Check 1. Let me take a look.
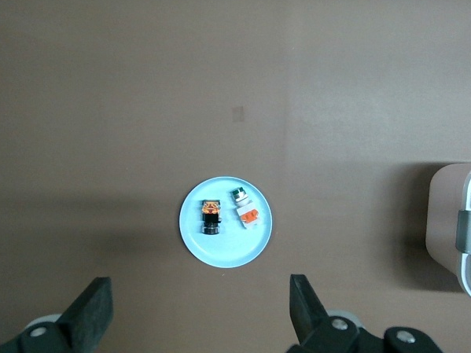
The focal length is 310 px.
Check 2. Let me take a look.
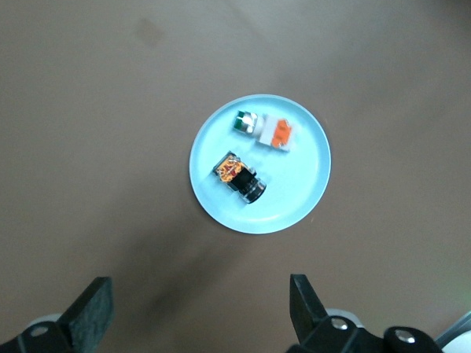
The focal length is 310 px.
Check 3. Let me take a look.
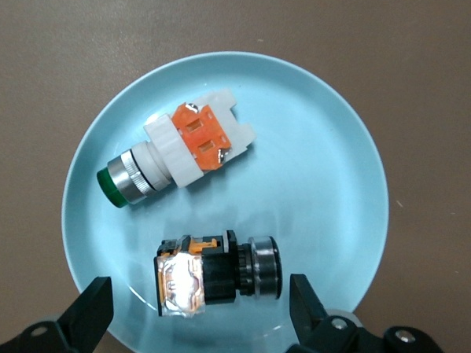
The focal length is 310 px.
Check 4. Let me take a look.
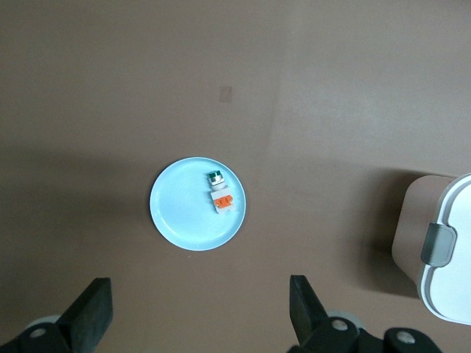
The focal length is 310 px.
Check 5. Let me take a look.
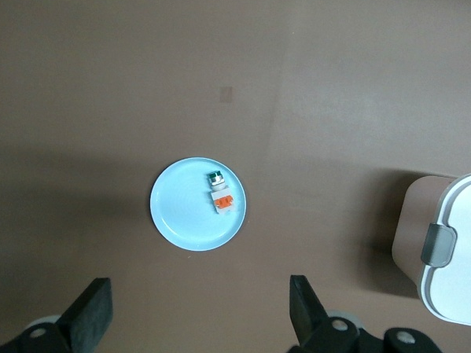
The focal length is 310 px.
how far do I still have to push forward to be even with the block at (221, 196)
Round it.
Approximately 0.40 metres.

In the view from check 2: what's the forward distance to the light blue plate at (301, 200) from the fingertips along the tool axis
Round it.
0.25 metres more.

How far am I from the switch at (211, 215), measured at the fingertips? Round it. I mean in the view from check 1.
Something like 0.43 metres.

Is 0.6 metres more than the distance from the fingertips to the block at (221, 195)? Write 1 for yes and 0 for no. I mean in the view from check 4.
1

